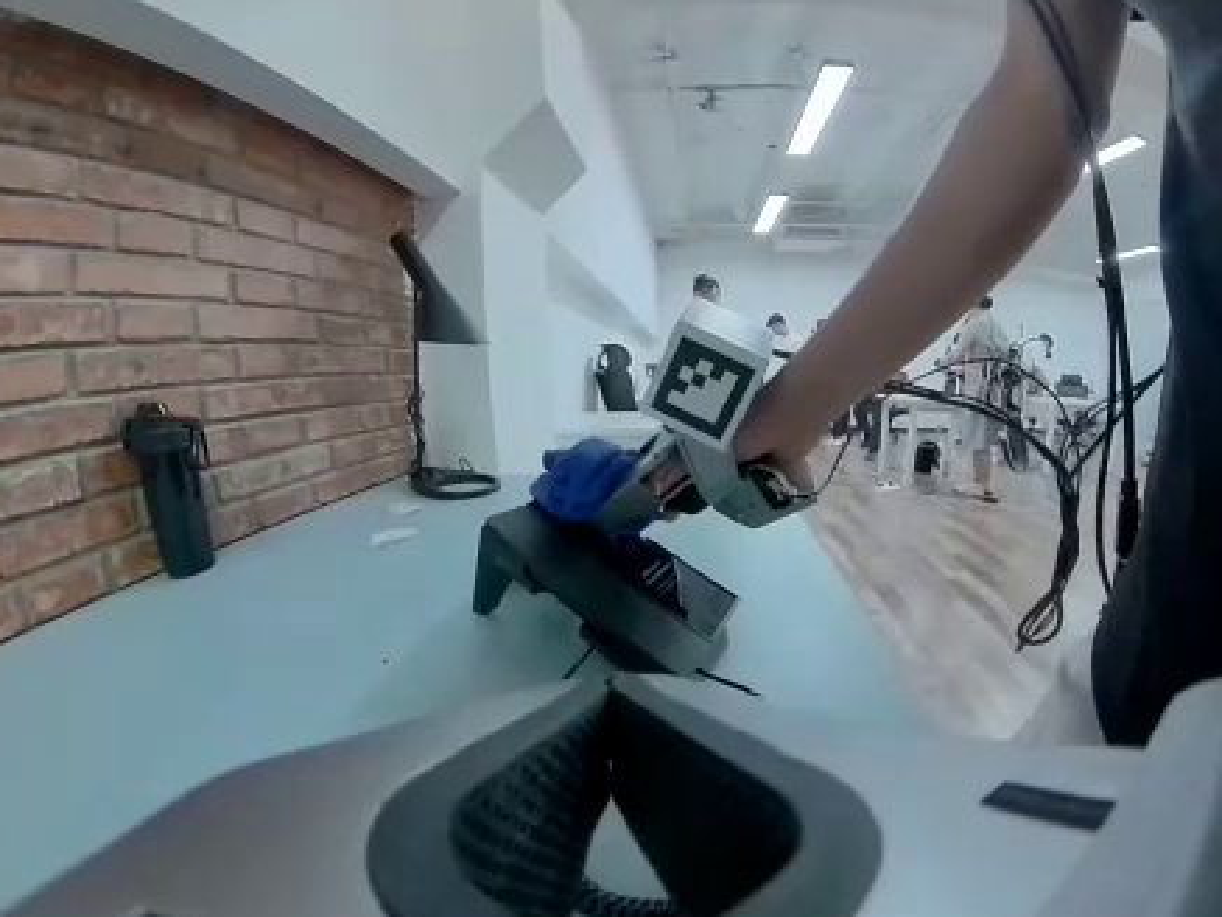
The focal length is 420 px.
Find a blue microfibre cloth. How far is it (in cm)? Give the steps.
Position in the image: (583, 473)
Edges: (545, 508), (611, 443)
Span in pixels = sqrt((611 - 545)^2 + (508 - 443)^2) = 93 px
True span ≈ 7.8 cm
Distance = focal length * true span / span in pixels = 420 * 7.8 / 93 = 35.2 cm
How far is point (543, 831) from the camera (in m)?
0.07
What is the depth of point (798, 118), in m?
2.95
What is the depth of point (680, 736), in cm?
7.7
